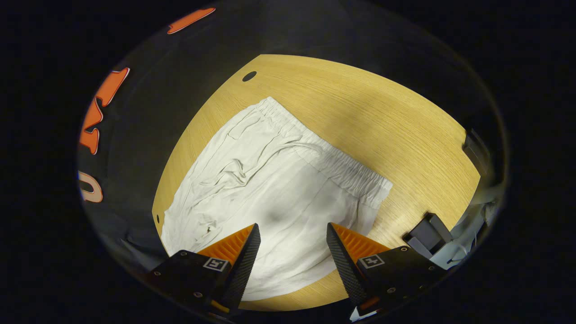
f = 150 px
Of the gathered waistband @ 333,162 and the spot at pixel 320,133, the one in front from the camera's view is the gathered waistband @ 333,162.
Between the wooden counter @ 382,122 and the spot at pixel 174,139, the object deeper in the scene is the spot at pixel 174,139.
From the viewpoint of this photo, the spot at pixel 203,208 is 25 centimetres away.
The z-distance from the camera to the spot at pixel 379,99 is 18 centimetres.
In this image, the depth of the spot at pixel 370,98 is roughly 19 centimetres.
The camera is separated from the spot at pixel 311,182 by 18 centimetres.
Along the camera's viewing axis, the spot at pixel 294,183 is 19 centimetres out.
